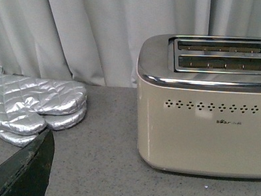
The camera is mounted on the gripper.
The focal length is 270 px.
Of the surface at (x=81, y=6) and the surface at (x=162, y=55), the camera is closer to the surface at (x=162, y=55).
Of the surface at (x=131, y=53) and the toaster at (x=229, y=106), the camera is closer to the toaster at (x=229, y=106).
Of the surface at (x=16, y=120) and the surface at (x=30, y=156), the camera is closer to the surface at (x=30, y=156).
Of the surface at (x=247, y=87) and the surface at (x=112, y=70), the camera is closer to the surface at (x=247, y=87).
